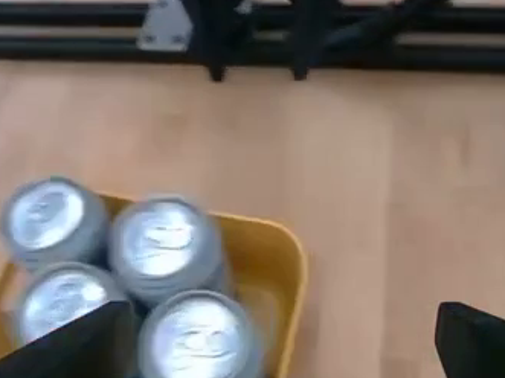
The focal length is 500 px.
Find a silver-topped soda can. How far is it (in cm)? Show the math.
Location: (54, 224)
Edges: (0, 229), (108, 216)
Size in the image = √((108 - 0)² + (229 - 216)²) = 109 px
Real size ≈ 6.5 cm
Depth = focal length · real size / size in the image = 500 · 6.5 / 109 = 29.8 cm
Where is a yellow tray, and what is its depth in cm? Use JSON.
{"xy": [267, 258], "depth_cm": 35.8}
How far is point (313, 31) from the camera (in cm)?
29.7
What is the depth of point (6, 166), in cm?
48.6
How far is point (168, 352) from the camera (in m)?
0.25
